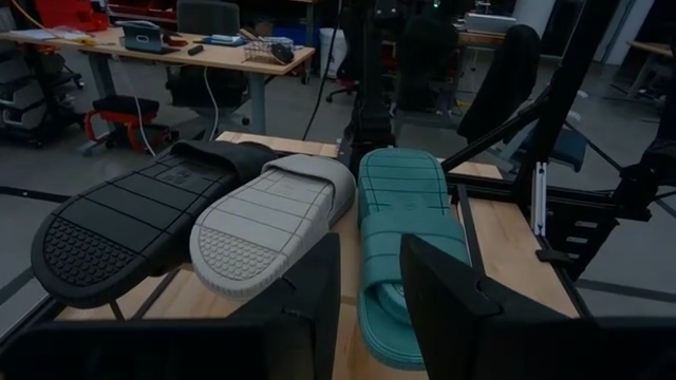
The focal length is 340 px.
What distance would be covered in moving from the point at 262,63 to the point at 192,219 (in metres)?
2.00

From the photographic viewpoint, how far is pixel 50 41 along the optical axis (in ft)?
7.07

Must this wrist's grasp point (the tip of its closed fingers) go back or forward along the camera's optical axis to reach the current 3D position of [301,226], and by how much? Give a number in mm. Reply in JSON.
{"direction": "forward", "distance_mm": 210}

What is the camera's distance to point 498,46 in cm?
223.7

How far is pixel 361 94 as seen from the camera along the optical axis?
2.341 feet

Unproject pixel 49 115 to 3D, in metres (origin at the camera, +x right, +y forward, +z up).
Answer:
(-2.423, 2.814, 0.645)

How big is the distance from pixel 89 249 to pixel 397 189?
0.947 feet

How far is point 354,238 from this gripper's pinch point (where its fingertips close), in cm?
28.9

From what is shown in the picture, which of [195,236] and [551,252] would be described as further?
[551,252]

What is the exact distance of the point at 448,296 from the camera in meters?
0.07

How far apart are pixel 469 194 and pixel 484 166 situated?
0.18 m

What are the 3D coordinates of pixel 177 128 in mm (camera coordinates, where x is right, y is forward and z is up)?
(-1377, 2887, 550)

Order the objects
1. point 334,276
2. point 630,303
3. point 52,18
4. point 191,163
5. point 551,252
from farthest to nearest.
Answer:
point 52,18 > point 630,303 > point 551,252 > point 191,163 > point 334,276

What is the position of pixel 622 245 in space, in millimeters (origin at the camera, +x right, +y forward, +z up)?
(1855, 2222, -344)

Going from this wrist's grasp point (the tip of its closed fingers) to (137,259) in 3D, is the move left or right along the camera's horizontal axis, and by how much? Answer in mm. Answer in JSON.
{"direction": "left", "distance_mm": 169}

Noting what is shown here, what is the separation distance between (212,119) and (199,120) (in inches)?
10.27

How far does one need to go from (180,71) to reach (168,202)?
2.61 metres

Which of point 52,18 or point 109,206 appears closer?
point 109,206

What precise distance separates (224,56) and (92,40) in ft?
2.90

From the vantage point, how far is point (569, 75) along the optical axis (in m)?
0.59

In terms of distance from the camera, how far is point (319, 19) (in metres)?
4.54

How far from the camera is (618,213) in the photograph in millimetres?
770

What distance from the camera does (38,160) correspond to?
8.371 ft

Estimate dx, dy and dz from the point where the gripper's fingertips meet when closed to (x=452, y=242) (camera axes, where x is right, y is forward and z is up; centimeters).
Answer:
(9.3, 20.3, -2.6)

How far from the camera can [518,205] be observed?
2.565 feet

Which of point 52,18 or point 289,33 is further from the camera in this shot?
point 289,33

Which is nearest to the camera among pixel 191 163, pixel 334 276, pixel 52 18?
pixel 334 276
